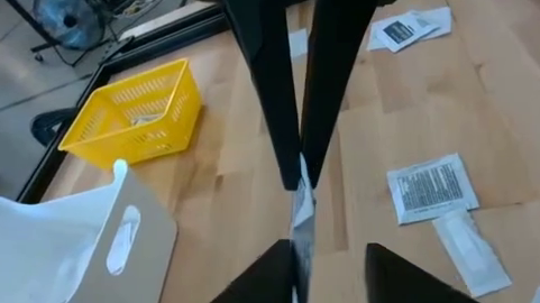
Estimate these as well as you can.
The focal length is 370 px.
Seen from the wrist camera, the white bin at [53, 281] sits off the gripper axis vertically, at 14.6 centimetres down.
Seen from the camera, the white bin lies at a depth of 35.4 centimetres.
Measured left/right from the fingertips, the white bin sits 25.3 centimetres left.
